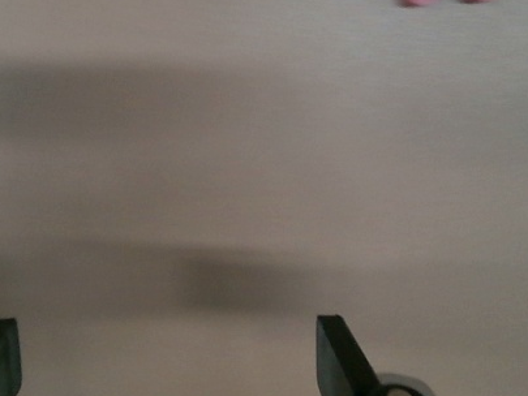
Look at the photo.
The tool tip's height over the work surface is 0.061 m.
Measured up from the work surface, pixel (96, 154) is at 0.000 m.
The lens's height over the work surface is 0.209 m.
